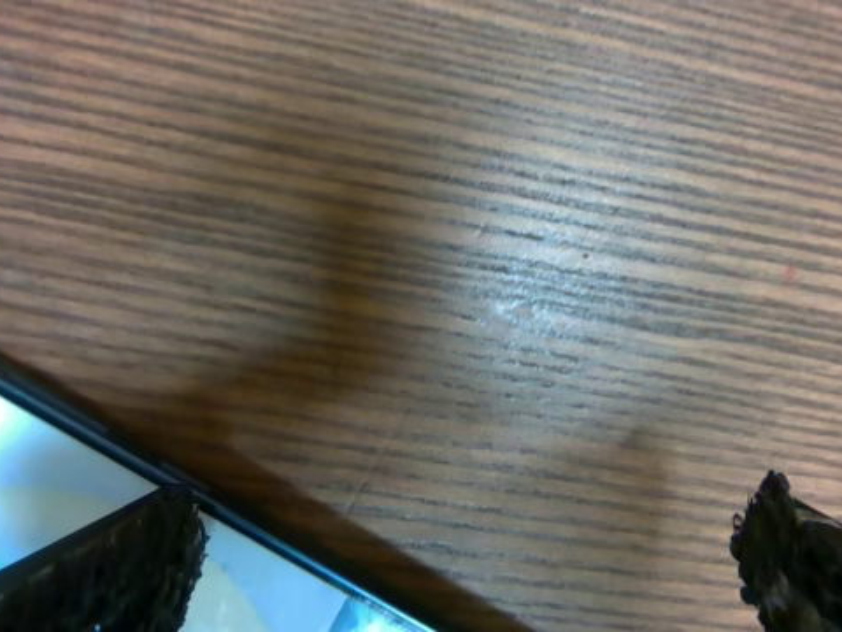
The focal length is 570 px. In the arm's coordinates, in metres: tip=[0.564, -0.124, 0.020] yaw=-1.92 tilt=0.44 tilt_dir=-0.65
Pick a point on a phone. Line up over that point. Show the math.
Phone: pixel (30, 471)
Going straight down, the gripper lands at: (462, 474)
Error right in the picture ≈ -0.080 m
Error up in the picture ≈ 0.004 m
Picture right, in the arm's axes = (cos(yaw), sin(yaw)) = (cos(-1.92), sin(-1.92)) = (-0.342, -0.940)
Picture up, in the arm's axes = (-sin(yaw), cos(yaw)) = (0.940, -0.342)
Move = error right · picture right + error up · picture up = -0.080 · (-0.342, -0.940) + 0.004 · (0.940, -0.342) = (0.031, 0.074) m
New position = tip + move = (0.564, -0.124) + (0.031, 0.074) = (0.595, -0.050) m
Length of the move = √(0.031² + 0.074²) = 0.080 m
Lined up before moving (within 0.02 m)? 0.080 ≥ 0.02, so no
